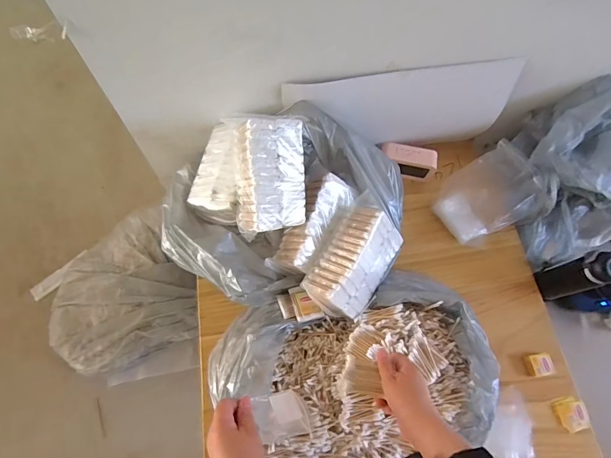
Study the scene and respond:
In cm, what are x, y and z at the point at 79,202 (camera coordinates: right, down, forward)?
(-92.5, -10.6, 145.0)

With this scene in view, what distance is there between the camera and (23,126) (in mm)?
1533

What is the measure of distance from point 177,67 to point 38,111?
1.274 m

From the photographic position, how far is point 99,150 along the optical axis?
1.591 metres

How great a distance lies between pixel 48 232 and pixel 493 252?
4.994 feet

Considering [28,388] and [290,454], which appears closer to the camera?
[290,454]

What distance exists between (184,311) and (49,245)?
2.123ft

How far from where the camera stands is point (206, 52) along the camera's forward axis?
73.6cm

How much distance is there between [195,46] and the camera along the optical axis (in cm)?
72.5

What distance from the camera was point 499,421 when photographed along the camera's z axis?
76.1 centimetres

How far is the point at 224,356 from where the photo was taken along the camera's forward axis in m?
0.717

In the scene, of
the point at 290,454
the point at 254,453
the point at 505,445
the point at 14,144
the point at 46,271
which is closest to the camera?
the point at 254,453

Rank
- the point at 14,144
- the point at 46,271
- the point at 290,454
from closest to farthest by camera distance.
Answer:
the point at 290,454 < the point at 46,271 < the point at 14,144

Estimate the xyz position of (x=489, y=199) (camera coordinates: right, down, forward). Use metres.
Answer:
(0.421, -0.069, 0.880)

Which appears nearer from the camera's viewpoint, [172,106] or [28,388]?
[172,106]

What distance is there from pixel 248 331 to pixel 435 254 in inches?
19.80

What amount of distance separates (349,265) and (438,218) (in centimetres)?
35.8

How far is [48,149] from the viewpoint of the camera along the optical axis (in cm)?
152.9

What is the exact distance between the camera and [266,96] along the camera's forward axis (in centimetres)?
80.2

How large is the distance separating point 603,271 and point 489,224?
21.9 centimetres

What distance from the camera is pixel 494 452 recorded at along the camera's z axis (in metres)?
0.734

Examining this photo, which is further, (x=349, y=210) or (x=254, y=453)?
(x=349, y=210)

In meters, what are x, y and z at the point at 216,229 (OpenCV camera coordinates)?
(-0.186, 0.001, 0.755)
